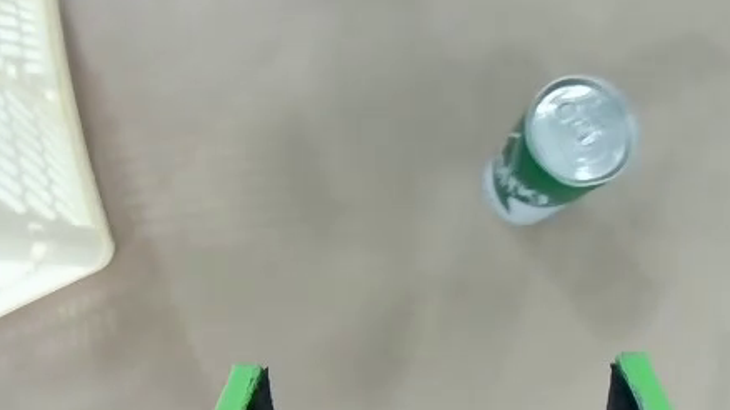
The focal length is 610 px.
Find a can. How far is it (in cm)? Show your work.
Position in the image: (572, 140)
Endpoints: (530, 106), (582, 194)
Size in the image = sqrt((582 - 530)^2 + (194 - 106)^2) = 102 px
Real size ≈ 4.6 cm
Distance = focal length * real size / size in the image = 610 * 4.6 / 102 = 27.5 cm
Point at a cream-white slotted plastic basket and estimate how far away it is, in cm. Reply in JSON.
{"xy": [14, 227], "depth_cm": 25.9}
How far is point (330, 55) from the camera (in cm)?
40.0
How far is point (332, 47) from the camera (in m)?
0.400
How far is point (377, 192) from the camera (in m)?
0.391
